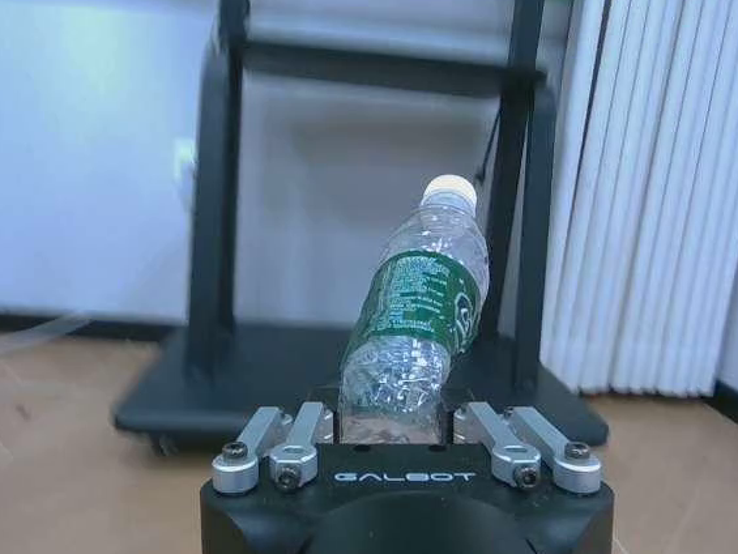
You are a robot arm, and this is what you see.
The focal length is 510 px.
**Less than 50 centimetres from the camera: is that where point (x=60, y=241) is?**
no

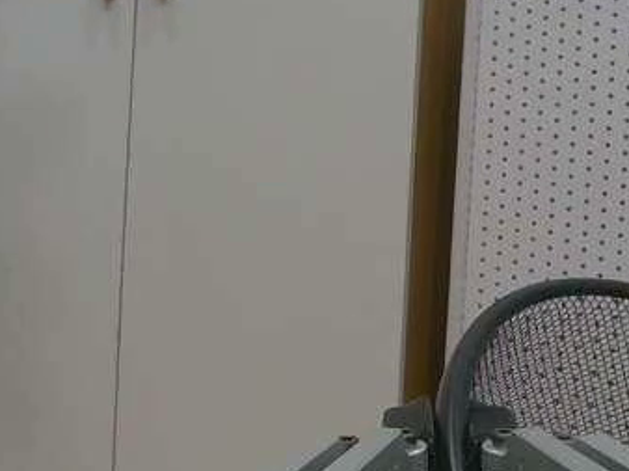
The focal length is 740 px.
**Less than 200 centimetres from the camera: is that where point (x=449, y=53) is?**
yes

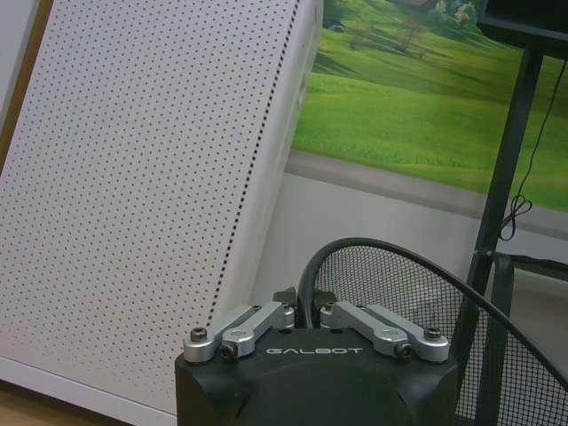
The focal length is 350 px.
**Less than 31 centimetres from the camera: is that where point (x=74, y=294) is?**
no

